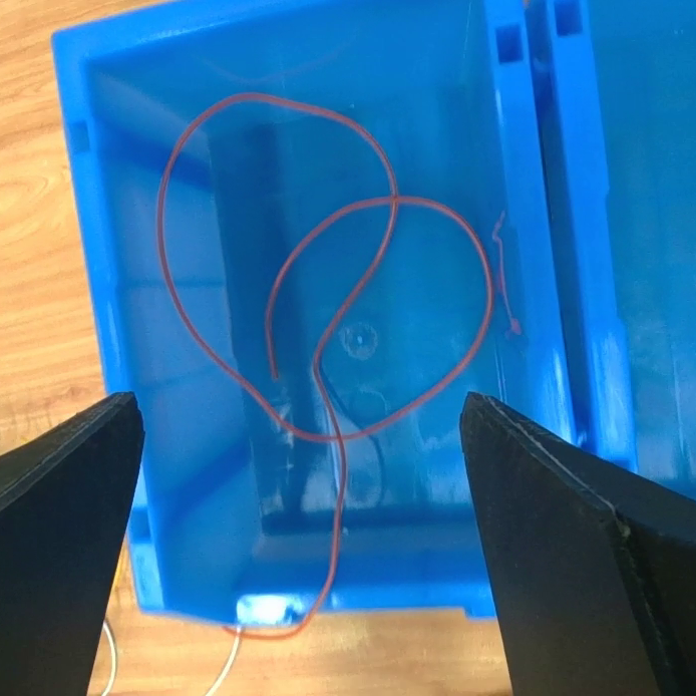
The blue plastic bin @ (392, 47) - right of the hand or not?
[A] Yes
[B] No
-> [A] Yes
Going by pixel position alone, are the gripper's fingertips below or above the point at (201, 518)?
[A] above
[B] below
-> [A] above
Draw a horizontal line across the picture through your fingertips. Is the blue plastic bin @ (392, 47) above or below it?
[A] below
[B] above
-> [B] above
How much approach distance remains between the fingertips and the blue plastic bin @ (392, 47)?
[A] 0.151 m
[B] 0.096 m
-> [A] 0.151 m
